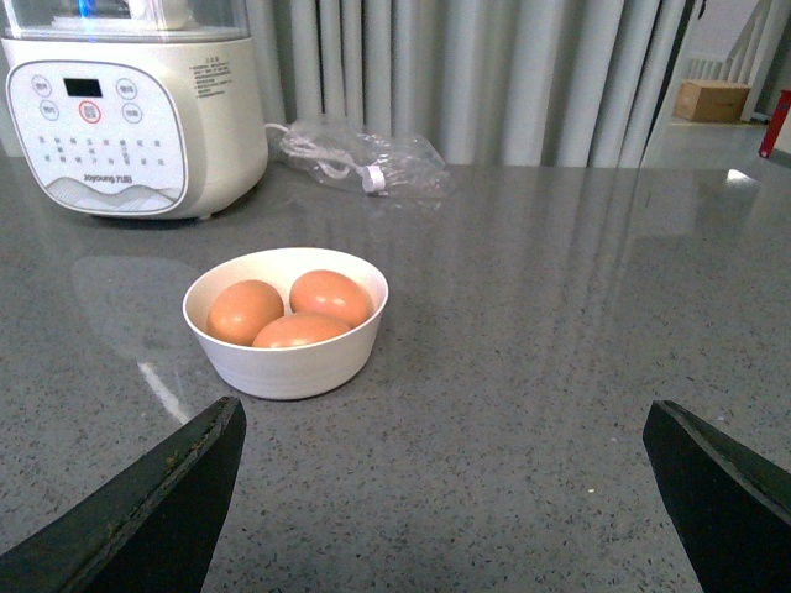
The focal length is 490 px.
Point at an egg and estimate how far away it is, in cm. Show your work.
Location: (319, 290)
Endpoints: (291, 285), (371, 307)
Apparent size = √((371 - 291)² + (307 - 285)²) = 83 px
Physical size ≈ 5.4 cm
Depth = focal length · physical size / apparent size = 490 · 5.4 / 83 = 31.9 cm
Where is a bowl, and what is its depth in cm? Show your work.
Location: (300, 371)
Endpoints: (188, 323), (378, 323)
Apparent size = 378 - 188 = 190 px
Physical size ≈ 10.5 cm
Depth = focal length · physical size / apparent size = 490 · 10.5 / 190 = 27.1 cm
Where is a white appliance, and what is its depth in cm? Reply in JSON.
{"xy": [136, 101], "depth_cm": 40.9}
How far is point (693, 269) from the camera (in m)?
0.435
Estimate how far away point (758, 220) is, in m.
0.542
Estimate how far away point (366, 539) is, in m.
0.207
